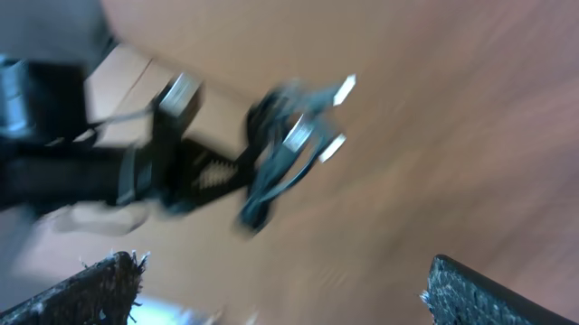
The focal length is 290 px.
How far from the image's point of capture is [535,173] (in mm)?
224

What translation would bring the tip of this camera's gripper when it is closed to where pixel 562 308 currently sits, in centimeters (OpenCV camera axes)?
(16.8, 5.5, 8.3)

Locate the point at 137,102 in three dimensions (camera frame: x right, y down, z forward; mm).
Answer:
(-520, -203, 1013)

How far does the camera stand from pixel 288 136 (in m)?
0.221

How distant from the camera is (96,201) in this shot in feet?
0.822

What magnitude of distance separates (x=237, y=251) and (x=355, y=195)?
618mm

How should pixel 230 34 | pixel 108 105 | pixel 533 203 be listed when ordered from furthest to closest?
pixel 108 105, pixel 230 34, pixel 533 203

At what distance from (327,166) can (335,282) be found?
11.76 inches

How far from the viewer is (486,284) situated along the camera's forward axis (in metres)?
0.072

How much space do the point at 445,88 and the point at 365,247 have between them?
235 mm

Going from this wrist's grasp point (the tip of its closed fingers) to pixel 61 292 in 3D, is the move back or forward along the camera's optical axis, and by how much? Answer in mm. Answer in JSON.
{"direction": "back", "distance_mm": 31}

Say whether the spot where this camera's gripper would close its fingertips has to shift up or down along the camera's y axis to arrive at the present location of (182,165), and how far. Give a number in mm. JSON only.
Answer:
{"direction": "up", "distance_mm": 31}

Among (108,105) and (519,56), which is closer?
(519,56)

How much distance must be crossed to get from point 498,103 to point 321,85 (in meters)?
0.606

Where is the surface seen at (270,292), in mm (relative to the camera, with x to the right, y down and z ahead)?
(-39, 322, 718)

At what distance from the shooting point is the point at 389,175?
16.58 inches

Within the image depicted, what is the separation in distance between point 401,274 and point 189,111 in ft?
0.933

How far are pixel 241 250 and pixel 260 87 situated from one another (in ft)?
1.806

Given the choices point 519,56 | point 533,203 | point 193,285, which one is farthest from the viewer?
point 193,285

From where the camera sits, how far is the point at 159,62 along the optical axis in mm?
1051

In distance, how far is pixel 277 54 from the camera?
0.809 metres

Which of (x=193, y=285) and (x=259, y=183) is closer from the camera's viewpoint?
(x=259, y=183)

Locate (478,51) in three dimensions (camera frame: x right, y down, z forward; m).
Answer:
(0.226, -0.131, 0.344)

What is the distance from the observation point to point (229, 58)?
2.914 feet

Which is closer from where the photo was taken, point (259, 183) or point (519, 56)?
point (259, 183)

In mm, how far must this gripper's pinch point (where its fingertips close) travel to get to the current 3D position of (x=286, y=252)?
656

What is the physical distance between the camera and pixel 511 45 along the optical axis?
0.299 meters
